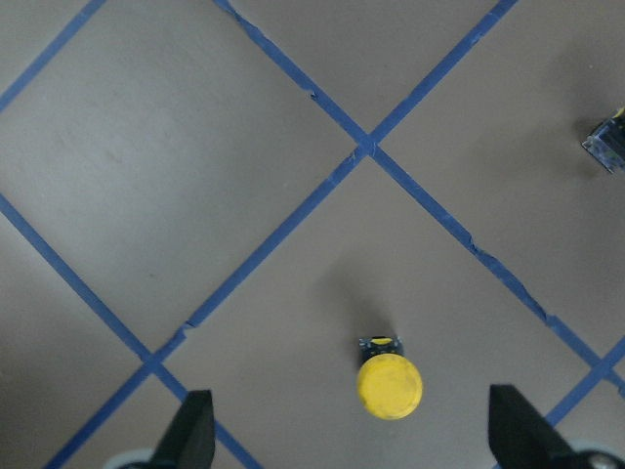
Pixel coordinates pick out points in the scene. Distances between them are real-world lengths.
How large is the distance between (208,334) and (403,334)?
167 millimetres

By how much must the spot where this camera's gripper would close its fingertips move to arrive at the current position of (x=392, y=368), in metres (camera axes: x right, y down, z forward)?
(0.043, 0.037, 0.160)

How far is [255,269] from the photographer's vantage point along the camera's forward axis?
0.389m

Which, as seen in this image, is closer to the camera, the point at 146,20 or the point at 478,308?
the point at 478,308

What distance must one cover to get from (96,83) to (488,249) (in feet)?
1.203

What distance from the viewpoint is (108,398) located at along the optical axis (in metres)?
0.405

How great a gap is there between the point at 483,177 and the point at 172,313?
0.287 metres

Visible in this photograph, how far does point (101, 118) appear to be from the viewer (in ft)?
1.318

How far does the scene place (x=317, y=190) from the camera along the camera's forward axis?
1.254 feet

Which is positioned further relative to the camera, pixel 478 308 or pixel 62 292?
pixel 62 292

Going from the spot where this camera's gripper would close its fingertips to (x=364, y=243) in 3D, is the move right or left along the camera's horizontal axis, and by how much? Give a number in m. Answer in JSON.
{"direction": "right", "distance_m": 0.030}

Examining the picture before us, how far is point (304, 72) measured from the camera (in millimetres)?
382

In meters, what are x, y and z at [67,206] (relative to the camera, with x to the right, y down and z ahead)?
(-0.221, -0.025, 0.407)

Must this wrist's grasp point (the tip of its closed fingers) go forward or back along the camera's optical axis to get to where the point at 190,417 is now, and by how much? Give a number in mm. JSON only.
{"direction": "back", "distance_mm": 33}

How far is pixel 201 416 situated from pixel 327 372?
0.265 metres

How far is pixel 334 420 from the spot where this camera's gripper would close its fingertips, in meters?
0.246

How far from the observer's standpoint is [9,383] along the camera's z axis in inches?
16.31

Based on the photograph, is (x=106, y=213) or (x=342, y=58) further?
(x=106, y=213)

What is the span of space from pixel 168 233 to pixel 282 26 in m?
0.201

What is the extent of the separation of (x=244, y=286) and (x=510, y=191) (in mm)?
233

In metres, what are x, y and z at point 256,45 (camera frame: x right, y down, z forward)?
(-0.049, -0.161, 0.386)

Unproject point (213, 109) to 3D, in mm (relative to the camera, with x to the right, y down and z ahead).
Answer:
(-87, -107, 391)

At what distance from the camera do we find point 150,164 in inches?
15.66

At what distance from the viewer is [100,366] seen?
0.406 meters

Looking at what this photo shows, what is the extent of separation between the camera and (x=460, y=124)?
0.369 metres
